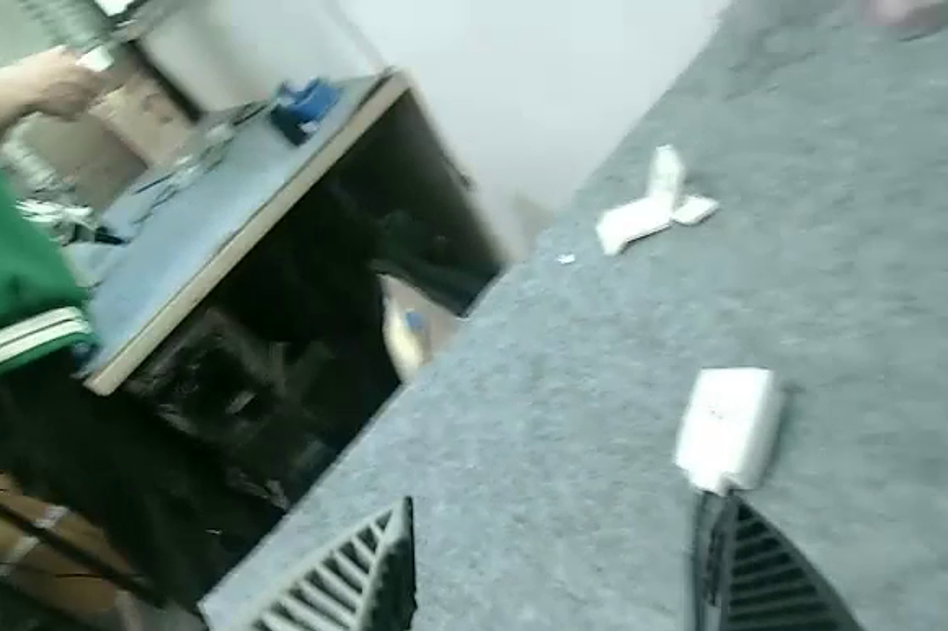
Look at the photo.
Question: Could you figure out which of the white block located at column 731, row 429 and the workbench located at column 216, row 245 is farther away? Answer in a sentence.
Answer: Comparing how far the white block located at column 731, row 429 and the workbench located at column 216, row 245 are from the camera, the farther is the workbench.

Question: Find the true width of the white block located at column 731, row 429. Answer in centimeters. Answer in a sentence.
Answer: To fit around the white block located at column 731, row 429, the fingers should spread 3.8 cm.

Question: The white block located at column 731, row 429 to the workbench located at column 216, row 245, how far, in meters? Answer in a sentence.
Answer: As the crow flies, the white block located at column 731, row 429 to the workbench located at column 216, row 245 is 1.042 m.

